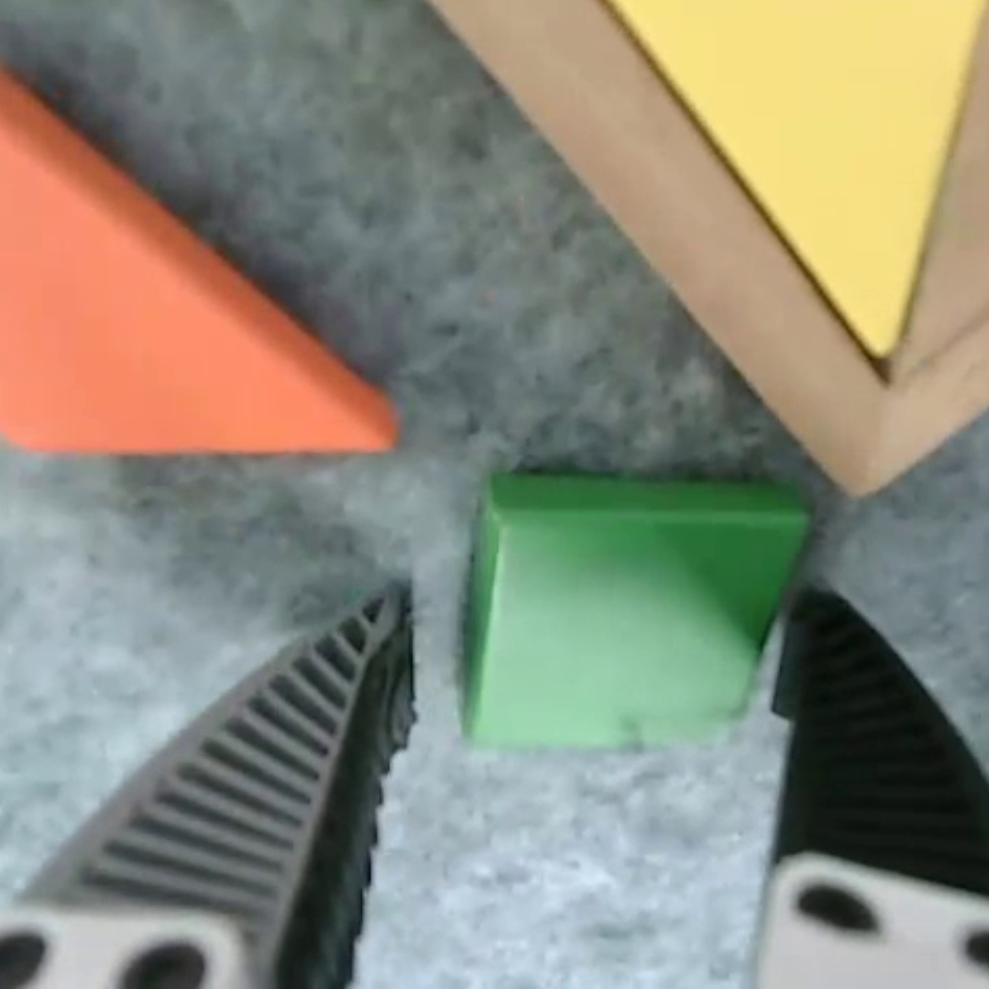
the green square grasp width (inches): 1.4
